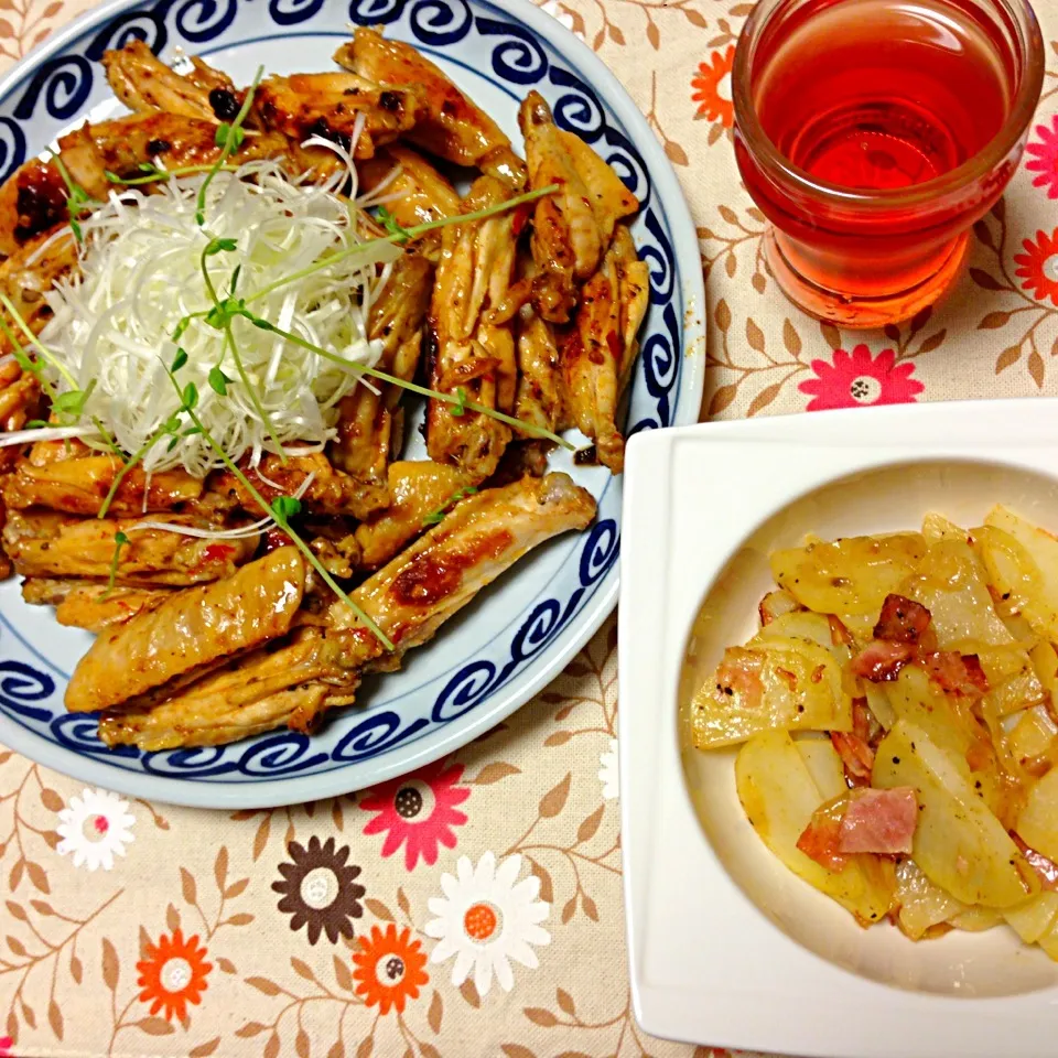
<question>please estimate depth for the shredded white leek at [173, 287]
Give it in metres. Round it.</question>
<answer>0.51m.</answer>
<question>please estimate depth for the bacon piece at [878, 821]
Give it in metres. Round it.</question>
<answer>0.40m.</answer>
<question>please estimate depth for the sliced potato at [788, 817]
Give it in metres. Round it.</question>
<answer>0.42m.</answer>
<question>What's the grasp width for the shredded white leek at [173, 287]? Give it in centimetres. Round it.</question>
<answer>10cm.</answer>
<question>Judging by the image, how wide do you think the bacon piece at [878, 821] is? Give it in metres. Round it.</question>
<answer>0.02m.</answer>
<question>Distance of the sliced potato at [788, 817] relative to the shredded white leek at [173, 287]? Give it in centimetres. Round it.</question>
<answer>27cm.</answer>
